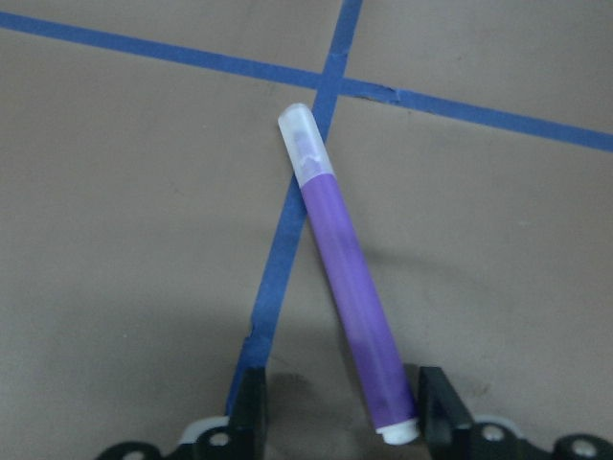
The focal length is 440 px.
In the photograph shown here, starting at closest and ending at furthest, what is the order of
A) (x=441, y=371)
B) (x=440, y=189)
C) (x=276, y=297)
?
1. (x=441, y=371)
2. (x=276, y=297)
3. (x=440, y=189)

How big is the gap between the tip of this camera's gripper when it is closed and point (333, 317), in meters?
0.026

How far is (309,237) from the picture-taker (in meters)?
0.179

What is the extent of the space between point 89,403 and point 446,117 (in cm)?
18.6

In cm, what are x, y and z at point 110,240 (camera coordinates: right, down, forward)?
(-7.8, 0.3, 17.6)

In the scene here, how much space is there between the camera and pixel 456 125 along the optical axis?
0.669 feet

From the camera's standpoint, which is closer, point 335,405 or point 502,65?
point 335,405

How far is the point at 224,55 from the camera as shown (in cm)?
21.5

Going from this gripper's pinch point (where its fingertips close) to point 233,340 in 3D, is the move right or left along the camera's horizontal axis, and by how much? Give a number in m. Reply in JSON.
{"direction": "left", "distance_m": 0.040}

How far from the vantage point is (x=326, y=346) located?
0.533ft

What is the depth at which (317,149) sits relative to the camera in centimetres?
18.3

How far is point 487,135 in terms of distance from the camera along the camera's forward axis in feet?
0.663

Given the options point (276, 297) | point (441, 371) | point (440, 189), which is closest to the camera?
point (441, 371)

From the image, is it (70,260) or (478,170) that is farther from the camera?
(478,170)

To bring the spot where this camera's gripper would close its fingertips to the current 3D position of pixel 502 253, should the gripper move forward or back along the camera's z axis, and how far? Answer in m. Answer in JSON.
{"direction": "forward", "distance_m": 0.019}

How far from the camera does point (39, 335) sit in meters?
0.160

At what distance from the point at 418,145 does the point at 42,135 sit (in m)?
0.165

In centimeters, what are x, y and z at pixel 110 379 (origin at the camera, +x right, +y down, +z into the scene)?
(-6.9, 5.2, 15.5)

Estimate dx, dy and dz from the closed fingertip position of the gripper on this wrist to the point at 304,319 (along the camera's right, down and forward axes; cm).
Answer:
(-1.4, -2.5, 0.6)

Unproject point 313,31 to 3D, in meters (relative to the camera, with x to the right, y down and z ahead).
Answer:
(0.002, -0.101, 0.224)

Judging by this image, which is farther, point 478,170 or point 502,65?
point 502,65

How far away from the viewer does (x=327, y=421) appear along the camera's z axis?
0.153 metres

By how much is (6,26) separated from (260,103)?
0.441 ft

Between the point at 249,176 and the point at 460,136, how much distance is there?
0.097 m

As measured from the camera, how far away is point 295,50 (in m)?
0.218

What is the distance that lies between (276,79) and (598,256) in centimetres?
16.0

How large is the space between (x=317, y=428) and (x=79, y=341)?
9.0cm
